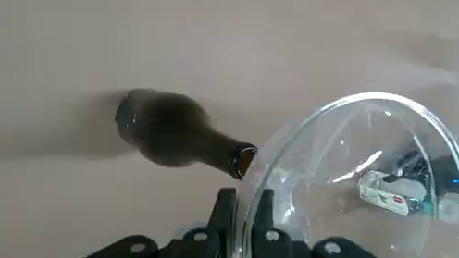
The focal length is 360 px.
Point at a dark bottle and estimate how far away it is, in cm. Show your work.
Location: (167, 126)
Edge pixels: (168, 165), (199, 106)
Size in pixels = √((199 - 168)² + (165 - 106)²) = 67 px
Physical size ≈ 7.1 cm
Distance from the camera = focal length · physical size / size in pixels = 360 · 7.1 / 67 = 38.1 cm
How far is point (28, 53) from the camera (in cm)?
43.6
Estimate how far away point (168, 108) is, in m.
0.39
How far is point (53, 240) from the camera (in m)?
0.46
